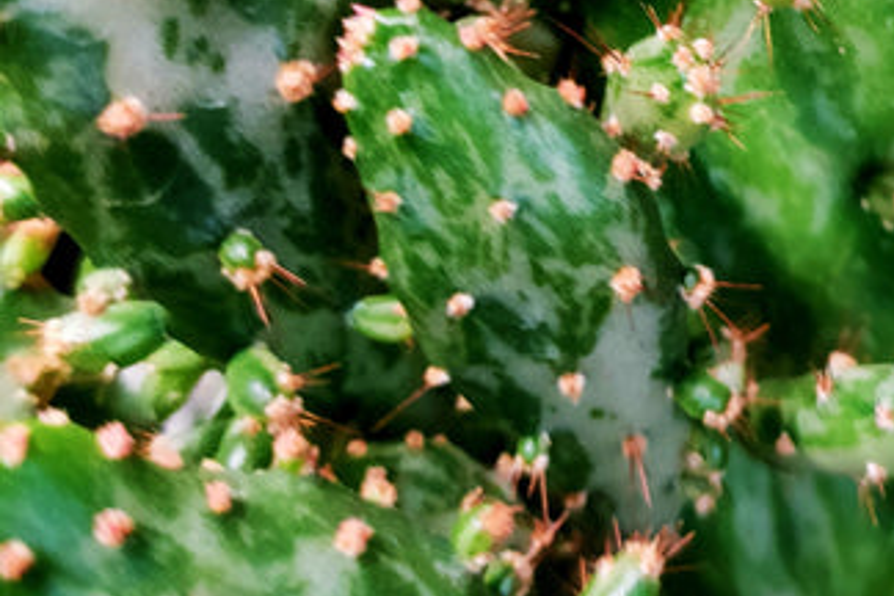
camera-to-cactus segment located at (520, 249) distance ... 0.217 meters.
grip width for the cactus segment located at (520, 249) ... 0.024 meters.
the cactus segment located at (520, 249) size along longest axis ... 0.053 meters.
